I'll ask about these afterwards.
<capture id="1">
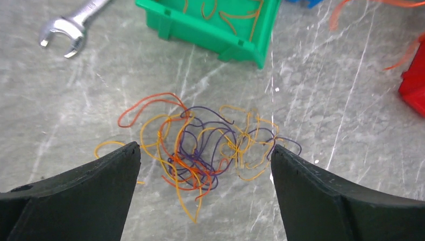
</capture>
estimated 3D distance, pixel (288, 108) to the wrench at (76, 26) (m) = 0.324
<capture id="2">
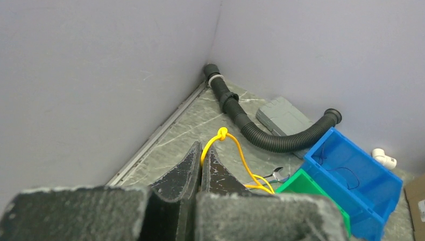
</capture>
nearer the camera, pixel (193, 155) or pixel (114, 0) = pixel (193, 155)
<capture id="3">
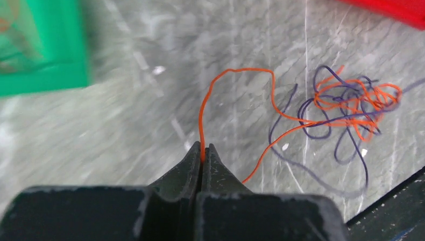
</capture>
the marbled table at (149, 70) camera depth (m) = 0.186
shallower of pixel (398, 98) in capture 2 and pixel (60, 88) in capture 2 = pixel (60, 88) in capture 2
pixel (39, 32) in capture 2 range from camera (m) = 0.256
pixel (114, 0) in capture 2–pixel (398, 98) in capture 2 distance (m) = 0.706
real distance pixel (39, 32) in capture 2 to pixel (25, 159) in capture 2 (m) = 0.176
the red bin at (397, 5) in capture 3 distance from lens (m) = 0.196
